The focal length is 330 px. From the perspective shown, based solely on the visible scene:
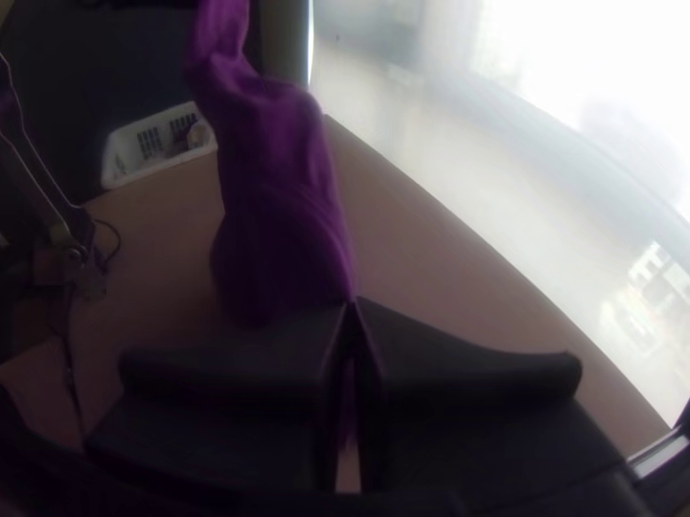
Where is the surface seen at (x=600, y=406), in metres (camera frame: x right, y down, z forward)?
(0.398, 0.253, 0.366)

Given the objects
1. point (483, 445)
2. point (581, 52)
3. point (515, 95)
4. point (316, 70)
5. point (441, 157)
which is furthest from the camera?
point (316, 70)

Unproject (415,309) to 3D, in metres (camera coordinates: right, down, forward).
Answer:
(0.107, 0.080, 0.494)

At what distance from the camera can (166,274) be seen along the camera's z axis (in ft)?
1.681

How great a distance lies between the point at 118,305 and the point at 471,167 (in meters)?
0.782

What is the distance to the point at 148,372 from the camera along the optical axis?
39mm

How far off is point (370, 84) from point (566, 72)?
584 mm

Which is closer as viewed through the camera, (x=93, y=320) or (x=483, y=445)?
(x=483, y=445)

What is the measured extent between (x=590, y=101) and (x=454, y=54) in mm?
322

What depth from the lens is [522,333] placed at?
1.516ft

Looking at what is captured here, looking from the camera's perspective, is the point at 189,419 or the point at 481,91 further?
the point at 481,91

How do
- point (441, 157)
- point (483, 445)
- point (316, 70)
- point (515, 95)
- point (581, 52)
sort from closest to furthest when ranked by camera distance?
point (483, 445)
point (581, 52)
point (515, 95)
point (441, 157)
point (316, 70)

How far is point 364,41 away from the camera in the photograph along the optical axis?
31.24 inches

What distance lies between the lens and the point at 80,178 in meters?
1.192

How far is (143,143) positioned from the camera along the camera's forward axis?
940mm

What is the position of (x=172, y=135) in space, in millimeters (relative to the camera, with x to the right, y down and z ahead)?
(-602, -407, 965)

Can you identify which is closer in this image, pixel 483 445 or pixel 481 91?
pixel 483 445

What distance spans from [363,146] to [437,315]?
0.471m

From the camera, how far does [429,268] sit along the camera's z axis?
0.545 metres

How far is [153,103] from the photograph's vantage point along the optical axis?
1.170 metres

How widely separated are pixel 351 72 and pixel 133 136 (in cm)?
77.3

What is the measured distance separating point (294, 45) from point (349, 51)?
40.4cm

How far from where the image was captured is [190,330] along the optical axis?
0.451 metres
